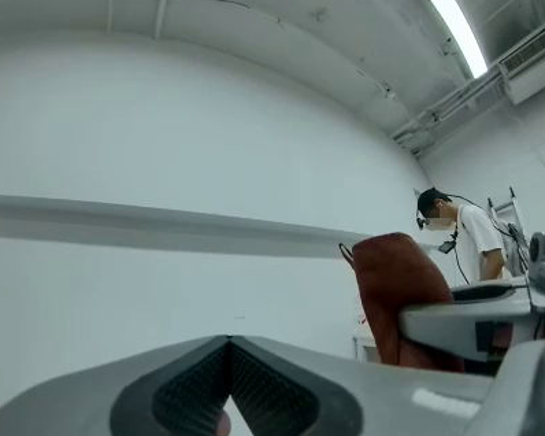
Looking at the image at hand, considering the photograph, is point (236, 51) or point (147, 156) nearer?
point (147, 156)

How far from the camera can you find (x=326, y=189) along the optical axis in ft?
4.716

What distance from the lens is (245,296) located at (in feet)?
3.328

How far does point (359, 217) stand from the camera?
155.0 cm

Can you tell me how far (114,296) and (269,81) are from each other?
1.899 m

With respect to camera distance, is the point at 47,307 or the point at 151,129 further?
the point at 151,129

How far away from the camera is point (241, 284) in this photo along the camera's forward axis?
3.365ft

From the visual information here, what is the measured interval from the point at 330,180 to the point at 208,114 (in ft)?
3.078

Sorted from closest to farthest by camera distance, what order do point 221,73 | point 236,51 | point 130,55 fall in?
point 130,55, point 221,73, point 236,51

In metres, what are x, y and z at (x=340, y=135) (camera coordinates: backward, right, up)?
(-1.888, 0.644, 0.766)

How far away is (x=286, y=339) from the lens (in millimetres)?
1058

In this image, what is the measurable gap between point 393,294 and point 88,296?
1.003m

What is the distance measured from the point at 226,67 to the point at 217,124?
689 millimetres

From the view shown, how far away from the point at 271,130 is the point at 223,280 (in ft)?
3.306

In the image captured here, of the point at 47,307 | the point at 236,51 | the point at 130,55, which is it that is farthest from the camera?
the point at 236,51

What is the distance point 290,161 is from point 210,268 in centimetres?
84.0

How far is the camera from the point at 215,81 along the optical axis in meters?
1.275

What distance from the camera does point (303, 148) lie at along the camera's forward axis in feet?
4.826

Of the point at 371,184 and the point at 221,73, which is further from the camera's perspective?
the point at 371,184

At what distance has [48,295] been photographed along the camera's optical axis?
503mm

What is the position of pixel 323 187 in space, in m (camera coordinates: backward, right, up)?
(-1.429, 0.352, 0.210)

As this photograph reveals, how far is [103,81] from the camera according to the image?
0.816 metres

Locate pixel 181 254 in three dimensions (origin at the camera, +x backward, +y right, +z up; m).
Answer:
(-0.908, -0.431, -0.174)
